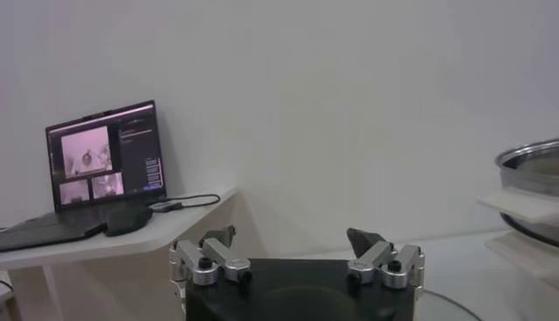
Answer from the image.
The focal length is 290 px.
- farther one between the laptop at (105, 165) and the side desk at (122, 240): The laptop
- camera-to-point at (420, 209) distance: 0.667 meters
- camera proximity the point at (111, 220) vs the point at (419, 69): The point at (111, 220)
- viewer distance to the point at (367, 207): 0.690 meters
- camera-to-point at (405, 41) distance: 0.635 meters
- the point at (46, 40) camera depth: 0.825 meters
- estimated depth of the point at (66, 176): 0.820 meters
